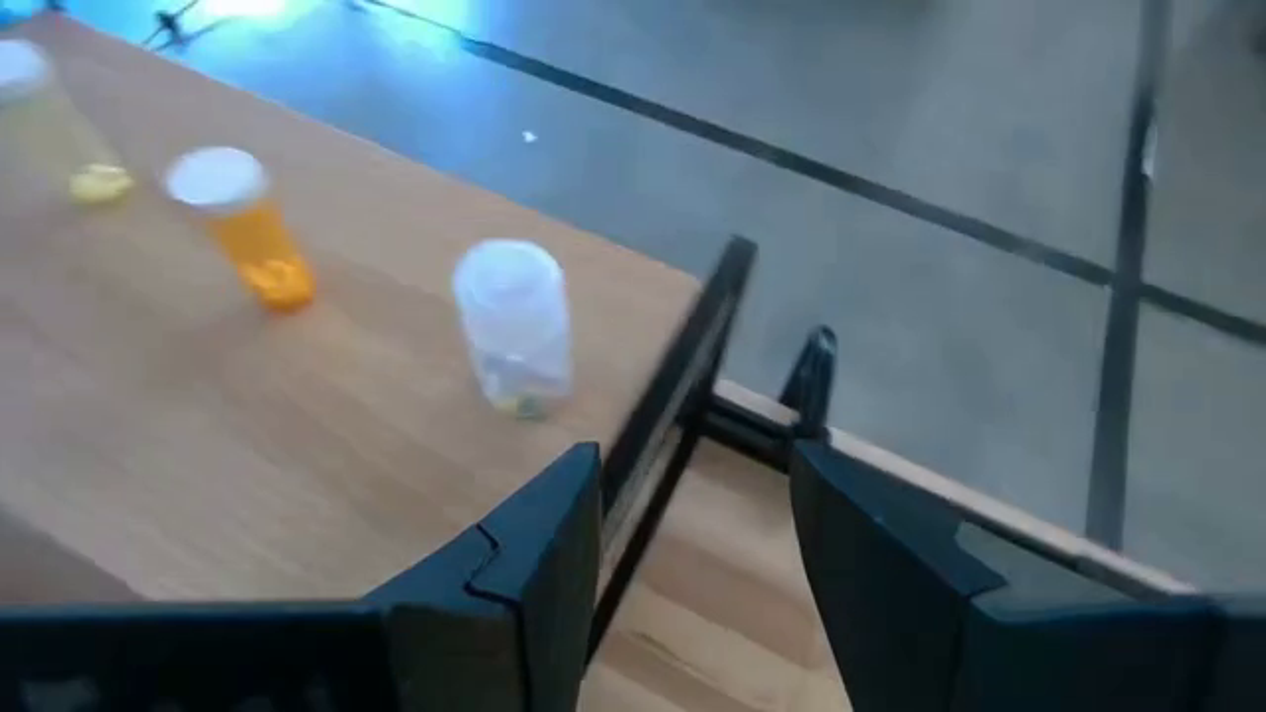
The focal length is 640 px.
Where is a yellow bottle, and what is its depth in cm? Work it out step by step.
Pixel: (218, 177)
Edge pixels: (192, 152), (311, 293)
Size in pixels = sqrt((311 - 192)^2 + (293 - 152)^2) = 185 px
Real size: about 6.4 cm
Distance = focal length * real size / size in pixels = 640 * 6.4 / 185 = 22.1 cm
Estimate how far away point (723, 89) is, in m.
1.99
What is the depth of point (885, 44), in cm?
218.9
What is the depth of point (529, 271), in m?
0.19
